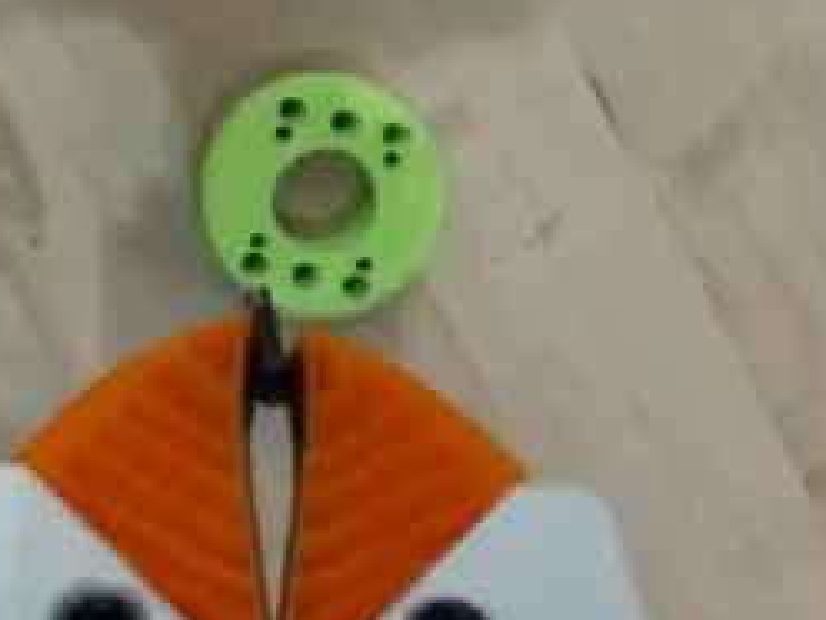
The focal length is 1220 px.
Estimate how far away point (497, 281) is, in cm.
47.3
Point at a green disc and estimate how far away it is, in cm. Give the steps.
Pixel: (321, 198)
Opposite edges: (220, 125), (425, 262)
Size in the image = √((425 - 220)² + (262 - 125)²) = 247 px
Physical size ≈ 9.1 cm
Depth = focal length × physical size / size in the image = 1220 × 9.1 / 247 = 44.9 cm
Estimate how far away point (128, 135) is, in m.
0.448
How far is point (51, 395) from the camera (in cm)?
47.0
